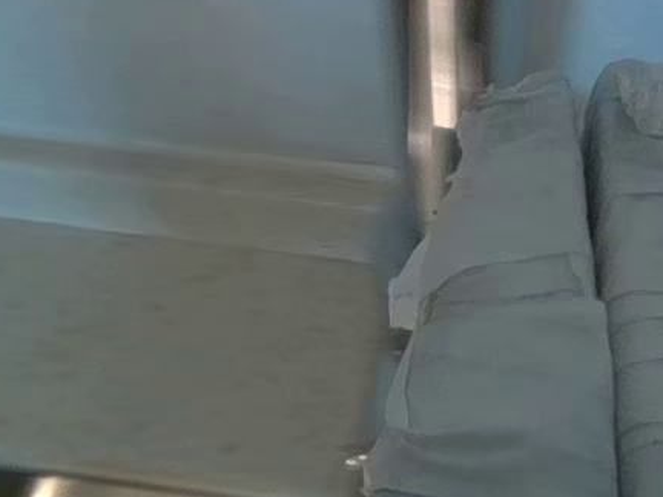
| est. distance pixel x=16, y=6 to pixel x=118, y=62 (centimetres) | 3.5 |
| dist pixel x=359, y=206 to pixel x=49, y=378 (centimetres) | 12.8 |
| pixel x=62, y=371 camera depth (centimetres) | 38.0 |
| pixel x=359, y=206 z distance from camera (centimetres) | 36.4 |
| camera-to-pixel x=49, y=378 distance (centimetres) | 38.1 |
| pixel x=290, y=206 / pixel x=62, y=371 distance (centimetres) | 10.2 |
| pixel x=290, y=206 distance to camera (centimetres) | 36.8 |
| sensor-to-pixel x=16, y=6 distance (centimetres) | 32.3 |
